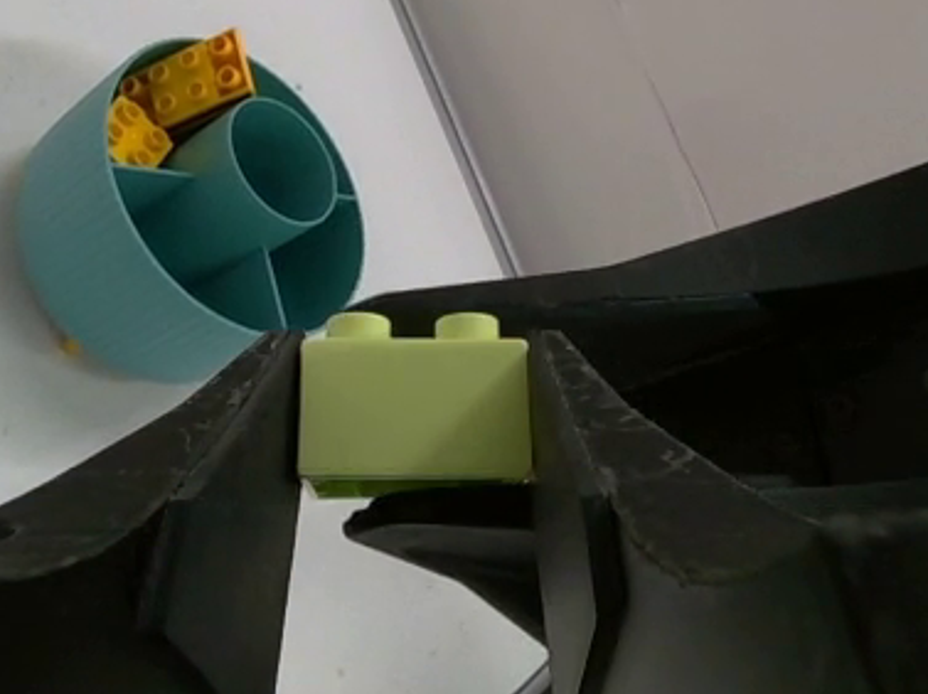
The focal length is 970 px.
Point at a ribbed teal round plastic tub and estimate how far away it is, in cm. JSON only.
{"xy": [94, 237], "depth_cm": 37.6}
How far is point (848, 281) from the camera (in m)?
0.166
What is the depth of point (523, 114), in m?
0.853
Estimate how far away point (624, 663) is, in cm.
6.3
